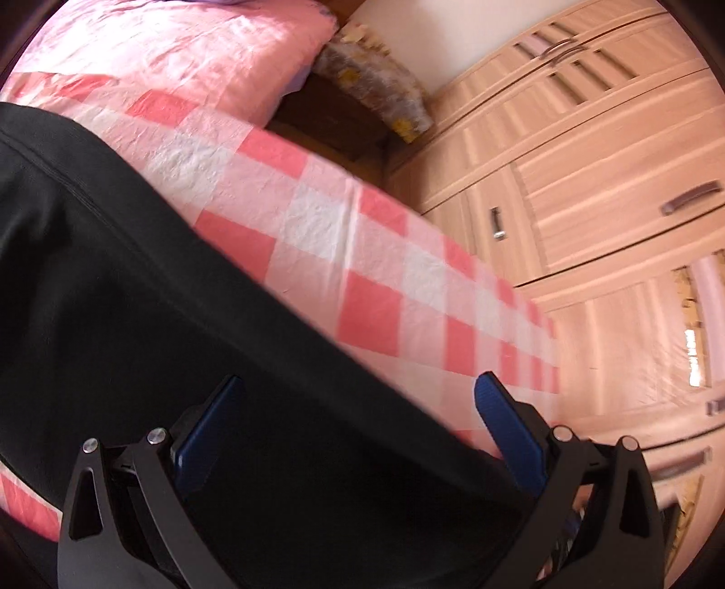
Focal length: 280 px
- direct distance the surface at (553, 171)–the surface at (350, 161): 0.97 metres.
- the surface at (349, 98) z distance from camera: 0.95 metres.
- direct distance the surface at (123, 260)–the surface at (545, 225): 0.76 metres.
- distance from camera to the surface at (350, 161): 1.26 metres.
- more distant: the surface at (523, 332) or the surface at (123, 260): The surface at (523, 332).
